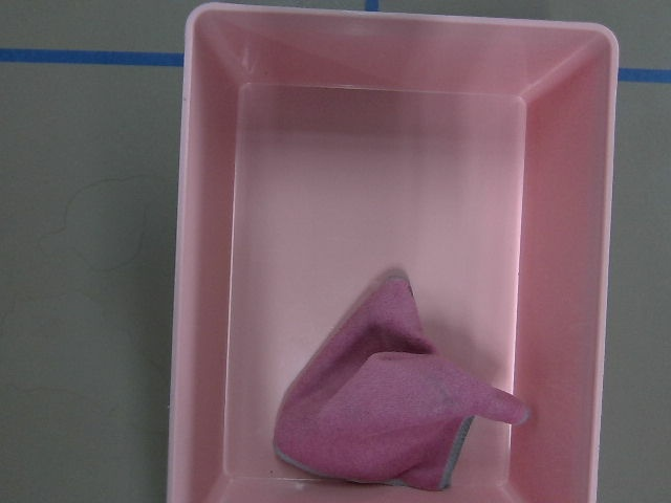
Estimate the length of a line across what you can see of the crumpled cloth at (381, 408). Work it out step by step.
Actual span ~ 14.2 cm
Edges: (322, 344), (449, 481)
Span in the image = sqrt((449 - 322)**2 + (481 - 344)**2) = 187 px
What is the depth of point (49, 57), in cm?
37.0
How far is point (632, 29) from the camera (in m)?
0.377
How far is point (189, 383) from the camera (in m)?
0.288
